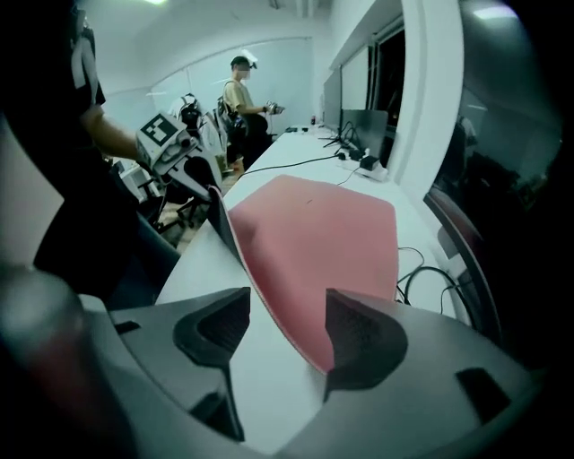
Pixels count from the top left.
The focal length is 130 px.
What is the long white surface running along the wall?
A long table
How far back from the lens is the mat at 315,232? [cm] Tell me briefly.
28.0 cm, roughly.
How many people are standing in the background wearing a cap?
There is one person in a cap in the background.
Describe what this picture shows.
A wide-angle view from a gripper shows a pink, flexible sheet being held over a long white table, with a person holding another gripper on the left and someone else standing further back in the room.
